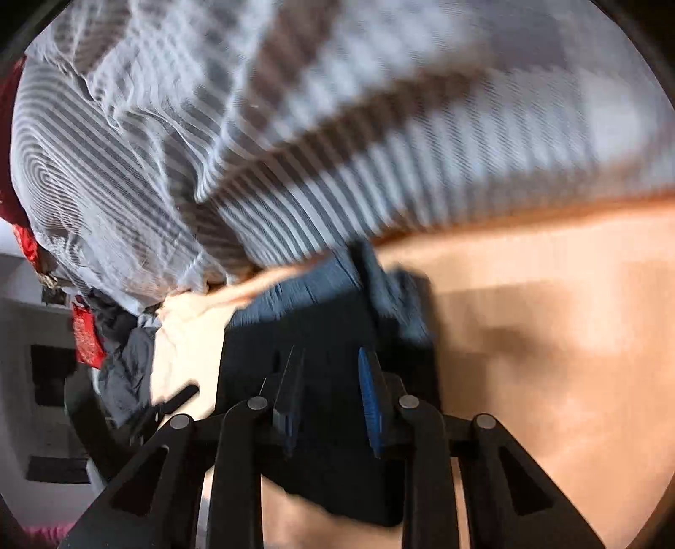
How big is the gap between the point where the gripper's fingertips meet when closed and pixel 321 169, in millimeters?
119

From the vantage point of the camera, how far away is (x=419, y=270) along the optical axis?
0.22 m

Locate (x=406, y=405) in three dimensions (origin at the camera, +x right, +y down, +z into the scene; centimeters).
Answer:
(2.3, 3.6, 7.4)

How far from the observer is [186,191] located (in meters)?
0.19

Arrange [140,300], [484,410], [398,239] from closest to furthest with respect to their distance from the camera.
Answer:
[484,410] < [398,239] < [140,300]

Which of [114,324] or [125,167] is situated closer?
[125,167]

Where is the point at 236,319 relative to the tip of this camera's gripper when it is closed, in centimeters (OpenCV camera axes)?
(-10.8, -0.5, 14.8)

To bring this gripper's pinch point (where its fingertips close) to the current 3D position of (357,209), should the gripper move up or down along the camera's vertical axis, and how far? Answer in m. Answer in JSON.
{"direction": "up", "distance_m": 0.095}

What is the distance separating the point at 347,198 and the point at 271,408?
0.15m

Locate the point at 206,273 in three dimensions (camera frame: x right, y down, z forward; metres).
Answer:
(-0.177, -0.024, 0.338)

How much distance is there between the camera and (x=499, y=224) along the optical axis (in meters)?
0.18

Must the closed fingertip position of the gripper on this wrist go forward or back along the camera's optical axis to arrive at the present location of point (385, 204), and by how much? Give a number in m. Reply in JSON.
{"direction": "forward", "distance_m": 0.042}

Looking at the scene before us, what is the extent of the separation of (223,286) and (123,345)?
26.71 inches

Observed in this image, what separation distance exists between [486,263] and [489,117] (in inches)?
4.57

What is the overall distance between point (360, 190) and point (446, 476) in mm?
164

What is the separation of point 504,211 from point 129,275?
56.2 centimetres

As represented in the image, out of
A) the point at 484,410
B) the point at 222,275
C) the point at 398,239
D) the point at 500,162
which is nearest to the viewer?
the point at 500,162

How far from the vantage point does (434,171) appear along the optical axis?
140 millimetres

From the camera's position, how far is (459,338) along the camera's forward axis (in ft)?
0.61

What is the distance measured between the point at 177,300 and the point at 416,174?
0.52 metres

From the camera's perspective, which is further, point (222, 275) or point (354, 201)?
point (222, 275)

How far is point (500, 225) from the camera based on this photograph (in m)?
0.18

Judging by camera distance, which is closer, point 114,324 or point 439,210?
point 439,210

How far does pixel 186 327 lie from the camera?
18.18 inches

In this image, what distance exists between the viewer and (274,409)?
72mm

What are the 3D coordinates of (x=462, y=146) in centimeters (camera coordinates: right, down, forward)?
(7.4, -8.3, 12.0)

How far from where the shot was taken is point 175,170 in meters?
0.17
